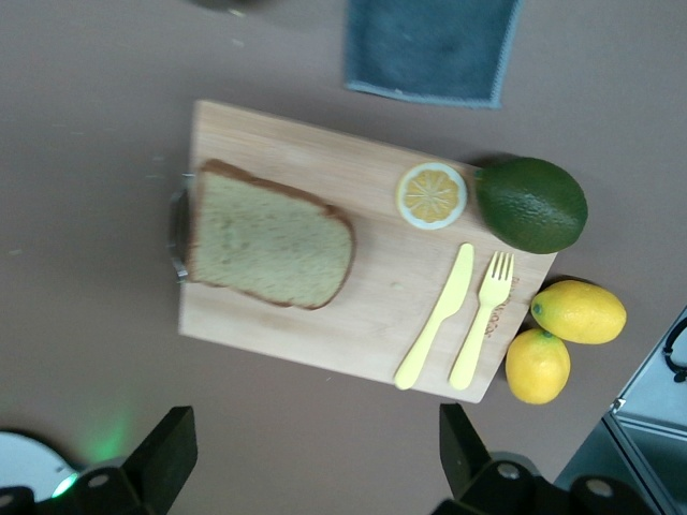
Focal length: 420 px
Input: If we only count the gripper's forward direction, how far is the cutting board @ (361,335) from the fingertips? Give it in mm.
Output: 252 millimeters.
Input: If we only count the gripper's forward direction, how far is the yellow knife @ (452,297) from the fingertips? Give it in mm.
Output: 227 millimeters.
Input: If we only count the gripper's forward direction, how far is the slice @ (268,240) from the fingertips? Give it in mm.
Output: 210 millimeters.
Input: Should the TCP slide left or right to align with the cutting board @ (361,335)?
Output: Right.
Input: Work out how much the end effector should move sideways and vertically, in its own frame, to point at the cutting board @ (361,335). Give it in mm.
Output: Right 29 millimeters; down 46 millimeters.
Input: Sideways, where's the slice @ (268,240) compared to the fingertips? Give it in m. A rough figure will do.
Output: Left 0.05 meters.
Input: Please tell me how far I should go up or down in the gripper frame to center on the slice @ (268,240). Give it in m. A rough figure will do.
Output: Up 0.05 meters.
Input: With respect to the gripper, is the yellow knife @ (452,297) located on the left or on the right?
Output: Right.
